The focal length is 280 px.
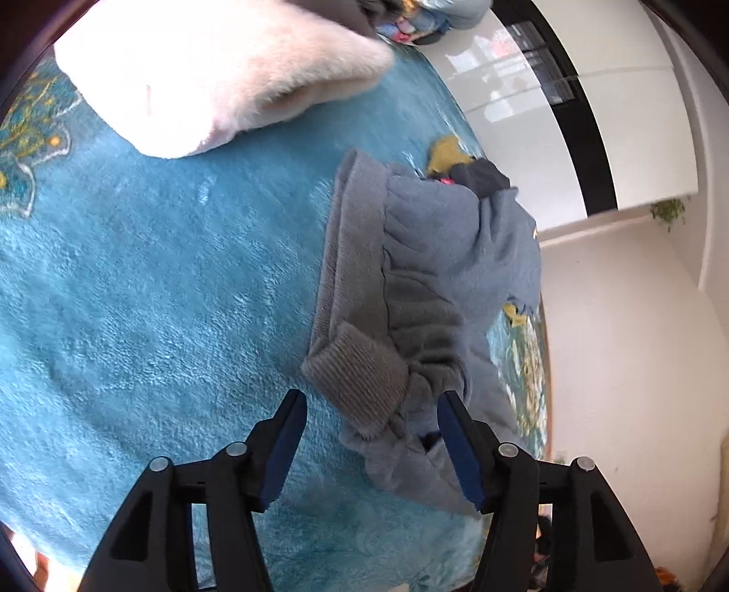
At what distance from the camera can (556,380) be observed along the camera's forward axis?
2.107 m

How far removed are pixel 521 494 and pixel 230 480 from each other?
0.075m

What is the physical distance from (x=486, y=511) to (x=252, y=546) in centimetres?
6.1

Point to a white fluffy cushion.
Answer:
(219, 78)

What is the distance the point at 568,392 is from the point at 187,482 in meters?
2.703

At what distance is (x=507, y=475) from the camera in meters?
0.062

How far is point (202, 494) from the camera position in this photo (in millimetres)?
57

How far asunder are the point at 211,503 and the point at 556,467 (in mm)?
97

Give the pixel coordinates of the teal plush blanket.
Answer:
[160, 296]

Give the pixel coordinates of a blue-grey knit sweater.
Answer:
(428, 255)

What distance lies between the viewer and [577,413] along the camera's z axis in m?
1.787

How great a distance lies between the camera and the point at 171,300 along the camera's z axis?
0.090 m

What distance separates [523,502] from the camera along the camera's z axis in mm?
50

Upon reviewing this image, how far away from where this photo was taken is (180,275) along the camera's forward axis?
3.70 inches

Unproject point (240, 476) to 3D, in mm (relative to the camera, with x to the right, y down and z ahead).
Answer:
(-35, 43, 62)

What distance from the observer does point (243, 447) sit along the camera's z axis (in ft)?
0.233

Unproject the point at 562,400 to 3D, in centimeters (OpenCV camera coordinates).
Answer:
(171.2, 73.0, 195.8)
